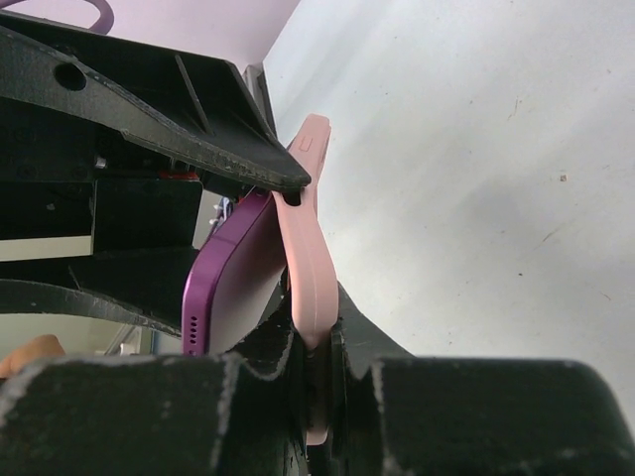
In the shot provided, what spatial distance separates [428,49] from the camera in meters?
0.361

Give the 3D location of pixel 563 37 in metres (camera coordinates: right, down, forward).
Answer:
(0.161, -0.136, 0.256)

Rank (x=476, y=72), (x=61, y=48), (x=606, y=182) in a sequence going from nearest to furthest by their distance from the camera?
(x=61, y=48), (x=606, y=182), (x=476, y=72)

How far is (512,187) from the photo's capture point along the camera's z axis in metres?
0.256

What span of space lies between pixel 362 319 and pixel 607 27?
26.0 centimetres

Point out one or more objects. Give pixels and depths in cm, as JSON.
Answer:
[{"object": "pink phone case", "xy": [308, 248], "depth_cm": 10.8}]

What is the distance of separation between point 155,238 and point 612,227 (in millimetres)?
240

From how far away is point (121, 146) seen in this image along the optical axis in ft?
0.560

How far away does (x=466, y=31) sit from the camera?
1.076 feet

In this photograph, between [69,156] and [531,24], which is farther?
[531,24]

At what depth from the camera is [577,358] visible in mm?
201

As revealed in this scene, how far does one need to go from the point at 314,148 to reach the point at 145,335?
78.2cm

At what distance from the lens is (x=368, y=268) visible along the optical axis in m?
0.347

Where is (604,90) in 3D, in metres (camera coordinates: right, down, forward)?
(0.166, -0.088, 0.226)

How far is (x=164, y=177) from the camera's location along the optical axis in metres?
0.188

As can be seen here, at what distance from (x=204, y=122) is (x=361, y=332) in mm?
88

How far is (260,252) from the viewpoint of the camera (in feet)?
0.439

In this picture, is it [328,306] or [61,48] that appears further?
[61,48]
